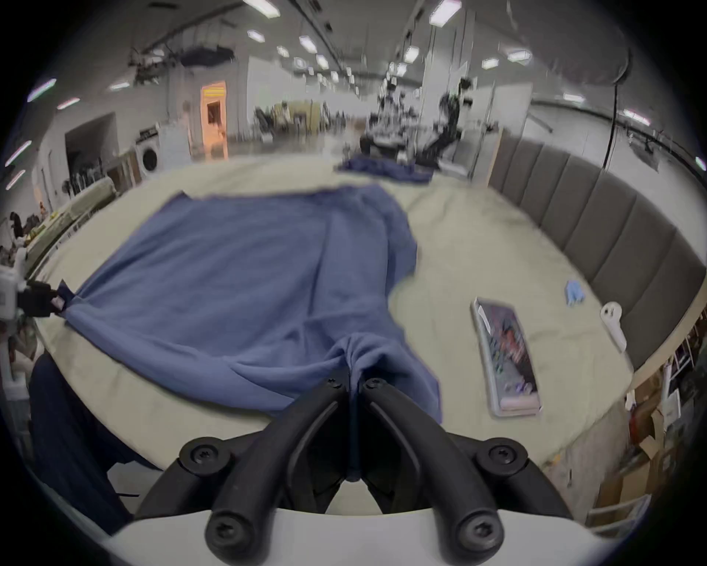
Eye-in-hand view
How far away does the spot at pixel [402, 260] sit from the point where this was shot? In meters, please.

0.280 meters.

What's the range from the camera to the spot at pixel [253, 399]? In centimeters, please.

12.6 centimeters.

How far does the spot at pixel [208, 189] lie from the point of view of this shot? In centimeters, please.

45.3 centimeters.

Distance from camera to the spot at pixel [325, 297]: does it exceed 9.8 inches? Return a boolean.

False

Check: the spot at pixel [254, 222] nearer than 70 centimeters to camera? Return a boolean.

True

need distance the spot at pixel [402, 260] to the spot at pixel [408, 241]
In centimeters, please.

3.8 centimeters.

